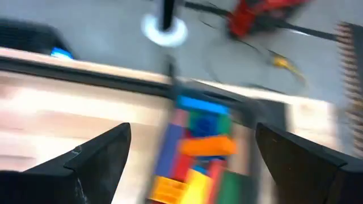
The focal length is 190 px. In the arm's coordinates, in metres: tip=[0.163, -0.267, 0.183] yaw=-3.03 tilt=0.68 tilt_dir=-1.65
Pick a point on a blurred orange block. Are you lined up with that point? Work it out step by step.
Blurred orange block: at (209, 146)
Where the gripper would land if lowered vertically: (170, 148)
Error right in the picture ≈ 0.054 m
Error up in the picture ≈ 0.003 m
Picture right, in the arm's axes = (cos(yaw), sin(yaw)) = (cos(-3.03), sin(-3.03)) = (-0.994, -0.111)
Picture up, in the arm's axes = (-sin(yaw), cos(yaw)) = (0.111, -0.994)
Move = error right * picture right + error up * picture up = 0.054 * (-0.994, -0.111) + 0.003 * (0.111, -0.994) = (-0.053, -0.009) m
Target = tip + move = (0.163, -0.267) + (-0.053, -0.009) = (0.110, -0.276) m
Distance to move = sqrt((-0.053)^2 + (-0.009)^2) = 0.054 m
Lined up (within 0.02 m)? 0.054 >= 0.02, so no
